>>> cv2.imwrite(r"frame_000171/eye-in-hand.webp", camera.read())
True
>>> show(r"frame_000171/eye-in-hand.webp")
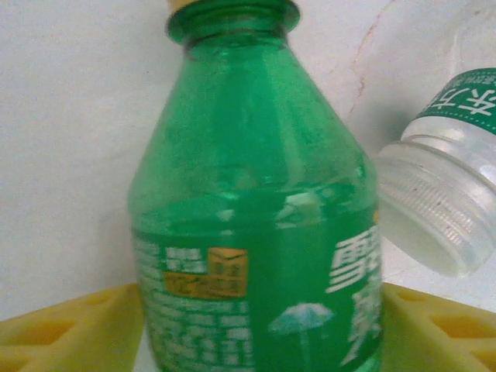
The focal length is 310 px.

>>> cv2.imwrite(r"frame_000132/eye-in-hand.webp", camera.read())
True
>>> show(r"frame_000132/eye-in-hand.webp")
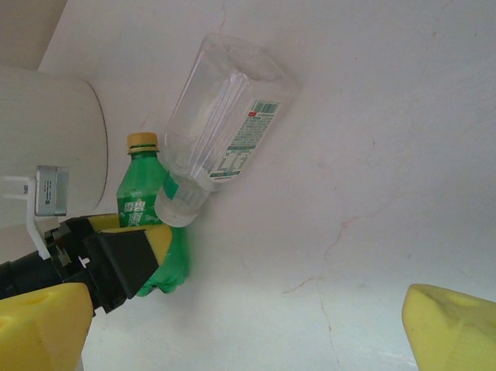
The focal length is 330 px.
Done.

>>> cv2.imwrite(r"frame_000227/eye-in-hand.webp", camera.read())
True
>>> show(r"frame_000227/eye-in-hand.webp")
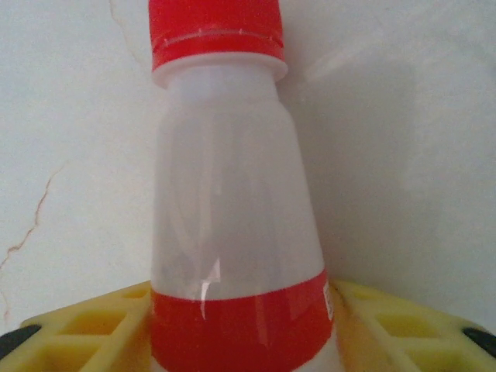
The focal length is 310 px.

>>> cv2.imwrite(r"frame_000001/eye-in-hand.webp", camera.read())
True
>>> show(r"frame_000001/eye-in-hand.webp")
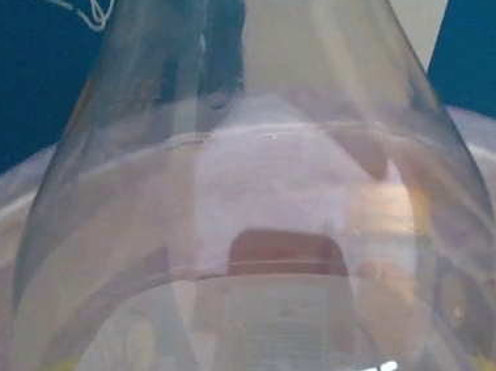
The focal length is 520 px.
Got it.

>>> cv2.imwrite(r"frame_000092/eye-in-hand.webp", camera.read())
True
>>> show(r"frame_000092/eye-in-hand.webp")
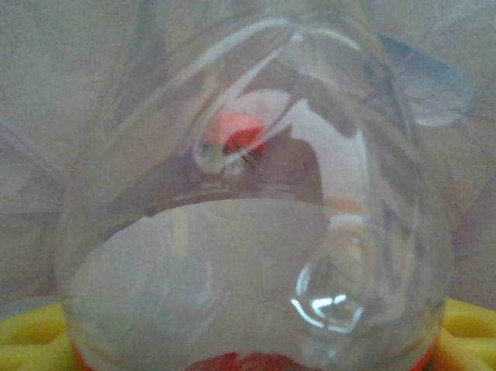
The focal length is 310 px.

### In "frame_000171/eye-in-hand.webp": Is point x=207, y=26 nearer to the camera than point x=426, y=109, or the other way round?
point x=207, y=26

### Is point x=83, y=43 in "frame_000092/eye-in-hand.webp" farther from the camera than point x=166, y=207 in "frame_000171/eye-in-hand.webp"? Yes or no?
Yes

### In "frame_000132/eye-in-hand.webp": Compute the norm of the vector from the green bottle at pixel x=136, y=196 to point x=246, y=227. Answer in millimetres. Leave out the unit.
109

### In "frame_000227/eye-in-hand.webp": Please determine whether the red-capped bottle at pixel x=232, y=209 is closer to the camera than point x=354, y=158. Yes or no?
Yes

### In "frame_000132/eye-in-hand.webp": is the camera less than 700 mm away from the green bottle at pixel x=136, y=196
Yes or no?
Yes

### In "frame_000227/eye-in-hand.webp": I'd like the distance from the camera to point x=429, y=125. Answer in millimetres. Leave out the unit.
77

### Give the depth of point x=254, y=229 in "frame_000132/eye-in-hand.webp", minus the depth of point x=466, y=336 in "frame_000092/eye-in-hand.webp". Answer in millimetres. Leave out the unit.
201

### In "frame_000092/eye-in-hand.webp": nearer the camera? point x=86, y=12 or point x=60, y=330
point x=60, y=330

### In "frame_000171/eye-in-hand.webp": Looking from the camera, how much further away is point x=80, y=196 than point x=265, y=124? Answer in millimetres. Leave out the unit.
44

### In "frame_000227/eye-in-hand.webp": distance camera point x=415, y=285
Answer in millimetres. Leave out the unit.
87

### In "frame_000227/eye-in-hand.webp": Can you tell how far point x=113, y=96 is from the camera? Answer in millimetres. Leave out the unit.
102

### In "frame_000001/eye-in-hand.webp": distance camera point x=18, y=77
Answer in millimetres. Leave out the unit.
317

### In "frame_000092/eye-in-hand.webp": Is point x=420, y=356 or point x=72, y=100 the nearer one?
point x=420, y=356

